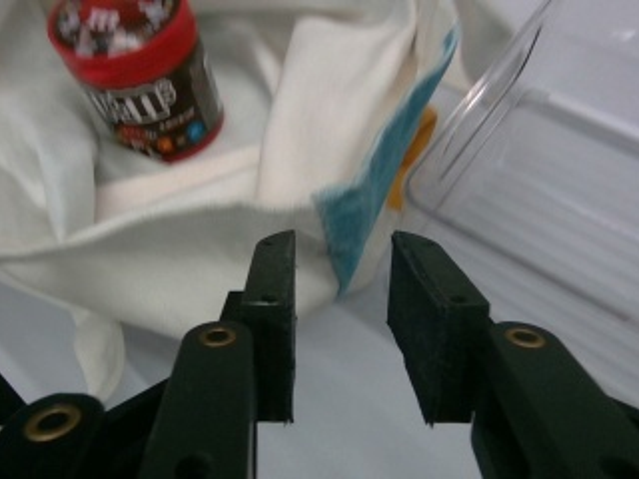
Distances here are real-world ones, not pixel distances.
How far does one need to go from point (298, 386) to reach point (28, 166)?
0.167m

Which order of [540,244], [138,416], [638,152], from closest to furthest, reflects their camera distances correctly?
[138,416] → [540,244] → [638,152]

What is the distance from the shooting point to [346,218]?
138 mm

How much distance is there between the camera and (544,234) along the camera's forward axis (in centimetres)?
21.1

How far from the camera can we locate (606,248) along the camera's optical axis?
0.206 metres

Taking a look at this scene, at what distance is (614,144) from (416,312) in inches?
8.32

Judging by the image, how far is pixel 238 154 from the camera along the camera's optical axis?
0.784 ft

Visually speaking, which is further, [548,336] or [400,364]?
[400,364]

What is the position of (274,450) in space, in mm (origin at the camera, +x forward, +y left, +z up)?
(173, 18, -85)

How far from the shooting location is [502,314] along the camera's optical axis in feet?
0.636

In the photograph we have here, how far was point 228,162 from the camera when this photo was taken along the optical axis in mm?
238

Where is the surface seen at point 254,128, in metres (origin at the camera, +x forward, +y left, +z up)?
(0.246, 0.037, 0.063)

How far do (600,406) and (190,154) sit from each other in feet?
0.732

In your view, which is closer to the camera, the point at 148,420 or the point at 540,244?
the point at 148,420

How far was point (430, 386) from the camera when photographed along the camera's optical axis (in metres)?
0.079

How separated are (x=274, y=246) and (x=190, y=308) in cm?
8.8

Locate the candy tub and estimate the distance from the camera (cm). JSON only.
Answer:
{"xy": [138, 76], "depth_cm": 18.6}

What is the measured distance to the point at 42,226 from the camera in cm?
20.6
